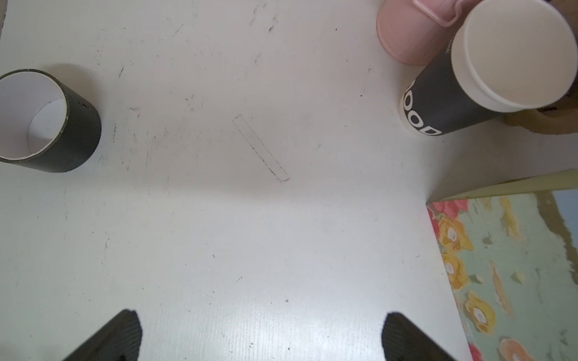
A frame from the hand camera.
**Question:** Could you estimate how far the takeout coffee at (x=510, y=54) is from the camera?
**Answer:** 21.3 centimeters

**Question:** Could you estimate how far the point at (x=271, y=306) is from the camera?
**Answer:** 26.2 centimeters

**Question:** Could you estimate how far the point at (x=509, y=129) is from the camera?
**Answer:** 32.9 centimeters

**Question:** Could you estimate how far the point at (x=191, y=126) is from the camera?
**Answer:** 27.7 centimeters

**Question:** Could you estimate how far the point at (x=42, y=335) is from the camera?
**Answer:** 22.6 centimeters

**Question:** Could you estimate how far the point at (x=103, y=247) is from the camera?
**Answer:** 24.6 centimeters

